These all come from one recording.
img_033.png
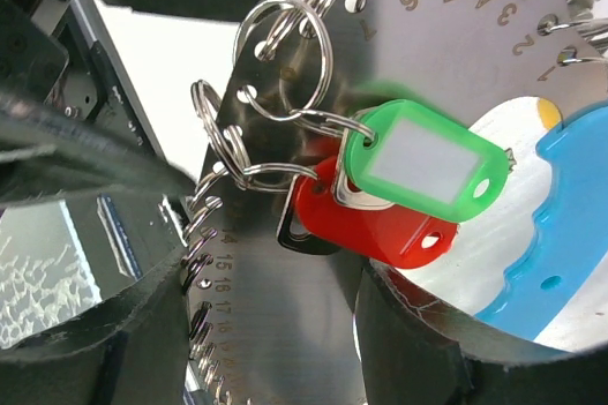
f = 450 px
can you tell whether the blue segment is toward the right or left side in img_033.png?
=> Right.
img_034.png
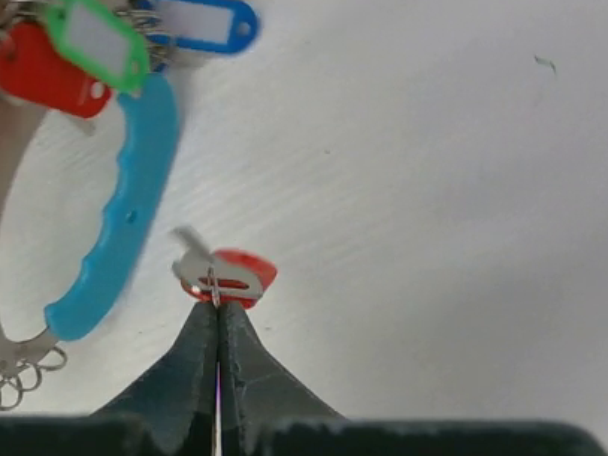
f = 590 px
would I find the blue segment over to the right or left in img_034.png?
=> Left.
